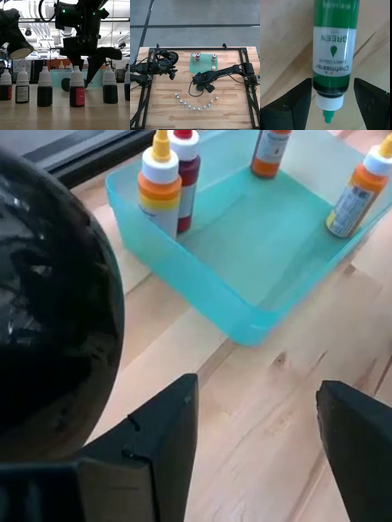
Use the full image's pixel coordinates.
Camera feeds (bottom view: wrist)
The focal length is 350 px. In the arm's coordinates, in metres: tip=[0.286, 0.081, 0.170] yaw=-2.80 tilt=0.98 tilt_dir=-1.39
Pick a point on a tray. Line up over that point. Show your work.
Tray: at (258, 250)
Where the gripper would land: (191, 492)
Gap right in the image ≈ 0.054 m
Gap up in the image ≈ 0.232 m
Image right, in the arm's axes = (cos(yaw), sin(yaw)) = (cos(-2.80), sin(-2.80)) = (-0.942, -0.335)
Image up, in the arm's axes = (-sin(yaw), cos(yaw)) = (0.335, -0.942)
Move = gap right · image right + gap up · image up = 0.054 · (-0.942, -0.335) + 0.232 · (0.335, -0.942) = (0.027, -0.237) m
Goal = tip + move = (0.286, 0.081) + (0.027, -0.237) = (0.313, -0.156) m
Length of the move = √(0.027² + (-0.237)²) = 0.239 m
Lined up already (within 0.02 m)? 0.239 ≥ 0.02, so no
